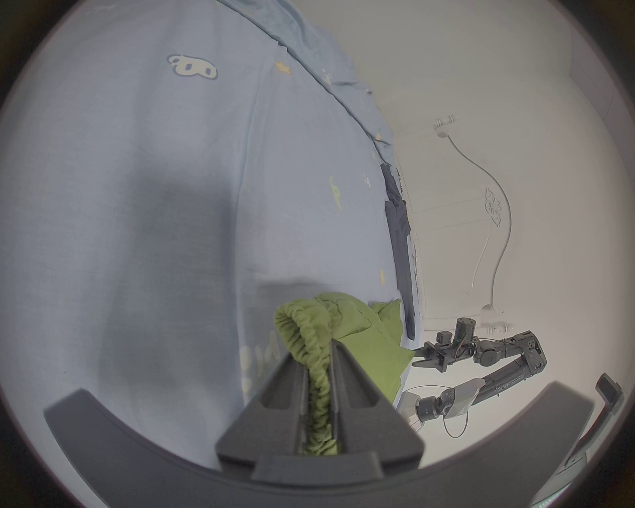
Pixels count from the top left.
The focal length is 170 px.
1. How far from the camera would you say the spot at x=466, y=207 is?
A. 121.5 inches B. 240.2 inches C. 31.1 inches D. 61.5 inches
C. 31.1 inches
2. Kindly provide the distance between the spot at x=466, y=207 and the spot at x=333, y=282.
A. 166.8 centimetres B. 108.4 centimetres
B. 108.4 centimetres
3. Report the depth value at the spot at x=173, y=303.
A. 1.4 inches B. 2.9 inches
B. 2.9 inches
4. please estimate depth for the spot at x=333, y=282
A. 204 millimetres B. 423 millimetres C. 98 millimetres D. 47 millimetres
A. 204 millimetres
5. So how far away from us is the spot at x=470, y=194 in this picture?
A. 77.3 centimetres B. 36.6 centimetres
A. 77.3 centimetres
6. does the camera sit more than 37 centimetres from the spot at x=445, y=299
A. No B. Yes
B. Yes
